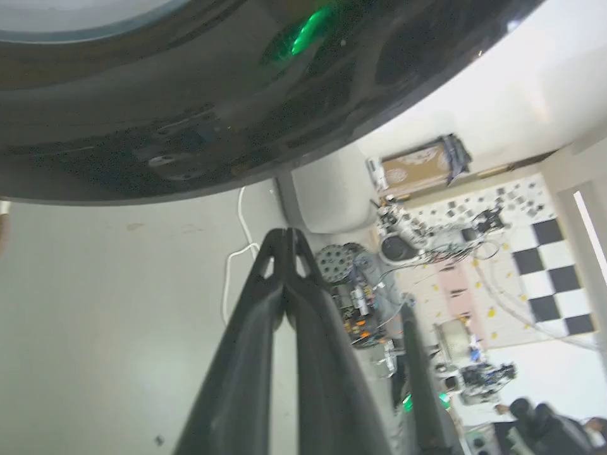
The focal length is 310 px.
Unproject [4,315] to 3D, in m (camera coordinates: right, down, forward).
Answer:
(-0.428, 0.127, 0.411)

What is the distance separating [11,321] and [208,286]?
48.4cm

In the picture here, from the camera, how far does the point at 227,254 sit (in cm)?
100.2

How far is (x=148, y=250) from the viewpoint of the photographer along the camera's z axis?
69.5 cm

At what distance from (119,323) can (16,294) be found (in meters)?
0.19

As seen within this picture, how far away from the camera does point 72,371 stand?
481 mm

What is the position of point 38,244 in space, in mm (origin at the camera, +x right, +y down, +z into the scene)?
(-430, 29, 472)

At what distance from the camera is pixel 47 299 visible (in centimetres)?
47.2

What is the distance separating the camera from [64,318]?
49.1 cm

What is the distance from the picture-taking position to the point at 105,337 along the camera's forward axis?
0.55 metres

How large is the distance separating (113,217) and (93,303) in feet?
0.58

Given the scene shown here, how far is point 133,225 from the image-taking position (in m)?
0.67

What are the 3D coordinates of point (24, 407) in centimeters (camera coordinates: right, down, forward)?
(-39.3, 25.5, 40.6)

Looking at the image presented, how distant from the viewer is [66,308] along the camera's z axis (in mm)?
496

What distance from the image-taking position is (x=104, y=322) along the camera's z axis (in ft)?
1.83
